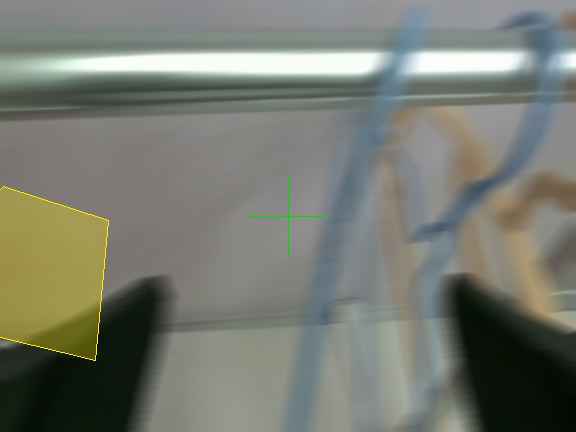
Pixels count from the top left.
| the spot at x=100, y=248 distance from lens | 51cm |
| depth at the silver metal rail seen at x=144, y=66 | 12cm |
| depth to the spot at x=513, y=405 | 10cm |
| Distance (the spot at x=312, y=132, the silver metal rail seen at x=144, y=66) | 31cm |
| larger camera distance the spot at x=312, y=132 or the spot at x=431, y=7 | the spot at x=312, y=132 |
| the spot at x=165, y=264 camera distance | 55cm |
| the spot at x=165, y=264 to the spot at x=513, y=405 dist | 48cm |
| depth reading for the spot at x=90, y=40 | 12cm |
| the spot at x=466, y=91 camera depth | 14cm |
